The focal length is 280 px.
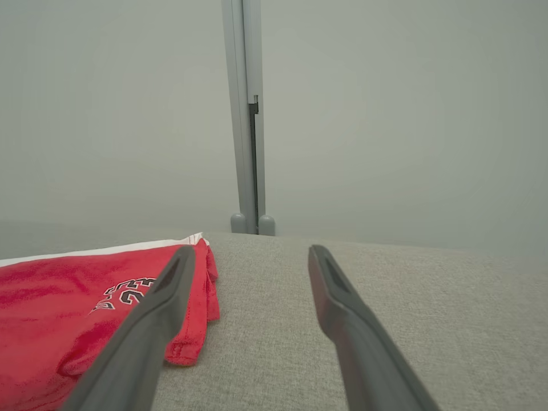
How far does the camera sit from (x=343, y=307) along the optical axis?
0.079 meters

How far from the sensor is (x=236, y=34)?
21.39 inches

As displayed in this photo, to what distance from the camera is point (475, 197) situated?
59.1 centimetres

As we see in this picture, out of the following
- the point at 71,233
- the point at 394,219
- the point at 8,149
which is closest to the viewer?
the point at 71,233

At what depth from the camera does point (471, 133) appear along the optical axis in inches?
21.47

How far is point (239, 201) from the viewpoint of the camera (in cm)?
68.7

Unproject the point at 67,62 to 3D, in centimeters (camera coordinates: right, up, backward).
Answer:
(-46.3, 32.2, -60.3)

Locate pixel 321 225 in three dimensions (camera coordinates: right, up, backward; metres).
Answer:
(0.109, -0.049, -0.673)

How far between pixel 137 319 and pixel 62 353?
0.451 feet

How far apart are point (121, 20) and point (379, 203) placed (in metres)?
0.646

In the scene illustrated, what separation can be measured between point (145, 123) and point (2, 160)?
51.1 cm

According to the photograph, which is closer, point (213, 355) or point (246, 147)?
point (213, 355)

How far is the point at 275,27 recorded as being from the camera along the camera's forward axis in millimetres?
524

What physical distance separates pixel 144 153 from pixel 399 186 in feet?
1.901

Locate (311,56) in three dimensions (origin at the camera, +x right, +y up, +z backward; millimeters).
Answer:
(65, 266, -535)

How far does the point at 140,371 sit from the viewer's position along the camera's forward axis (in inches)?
2.28

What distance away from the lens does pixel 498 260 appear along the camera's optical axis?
315mm

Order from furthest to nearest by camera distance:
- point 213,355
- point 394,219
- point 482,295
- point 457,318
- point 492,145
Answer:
point 394,219, point 492,145, point 482,295, point 457,318, point 213,355

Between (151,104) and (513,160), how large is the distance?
0.724 m

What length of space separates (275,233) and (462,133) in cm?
42.1

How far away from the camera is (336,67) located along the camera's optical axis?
0.536 m

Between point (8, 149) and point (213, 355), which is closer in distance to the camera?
point (213, 355)

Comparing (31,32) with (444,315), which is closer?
(444,315)
